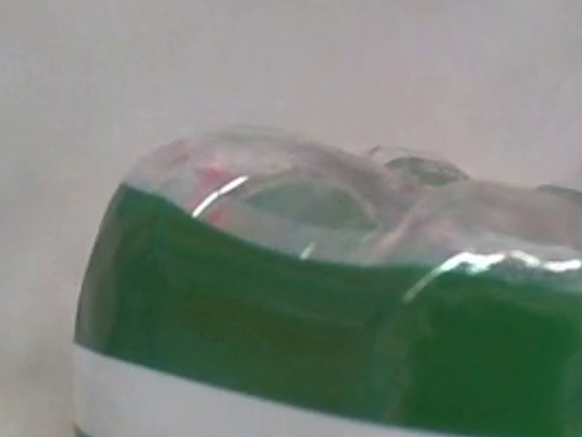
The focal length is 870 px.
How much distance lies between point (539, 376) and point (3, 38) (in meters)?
0.42

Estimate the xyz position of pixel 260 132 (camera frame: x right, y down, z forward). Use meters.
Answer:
(-0.014, -0.040, 0.426)

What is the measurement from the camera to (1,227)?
38.6 centimetres

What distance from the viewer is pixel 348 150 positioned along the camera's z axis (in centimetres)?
43.0

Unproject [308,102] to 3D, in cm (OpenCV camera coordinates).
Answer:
(1.0, -5.7, 44.0)

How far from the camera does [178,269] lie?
61 millimetres

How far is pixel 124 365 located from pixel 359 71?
406mm

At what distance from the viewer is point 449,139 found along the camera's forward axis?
1.454ft

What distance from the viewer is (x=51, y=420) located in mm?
350

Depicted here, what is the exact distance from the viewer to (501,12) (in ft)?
1.60

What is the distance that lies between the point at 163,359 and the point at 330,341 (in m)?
0.01

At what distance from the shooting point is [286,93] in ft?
1.45

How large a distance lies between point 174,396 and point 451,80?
0.42 metres

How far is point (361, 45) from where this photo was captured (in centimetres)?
46.2

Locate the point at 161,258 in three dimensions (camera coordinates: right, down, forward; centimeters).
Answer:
(-0.9, 0.3, 6.2)

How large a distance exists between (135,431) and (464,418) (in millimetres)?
22

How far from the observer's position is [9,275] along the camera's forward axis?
37.6 centimetres
